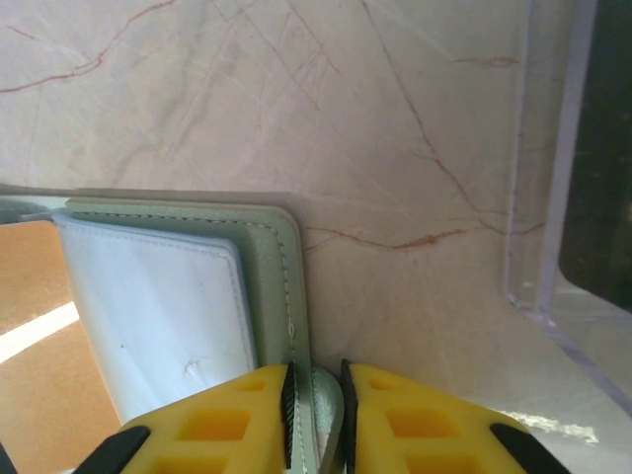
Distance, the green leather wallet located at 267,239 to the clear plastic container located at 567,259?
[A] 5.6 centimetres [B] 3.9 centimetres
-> [A] 5.6 centimetres
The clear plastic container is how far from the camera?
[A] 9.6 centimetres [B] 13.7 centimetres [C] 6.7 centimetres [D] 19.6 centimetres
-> [C] 6.7 centimetres
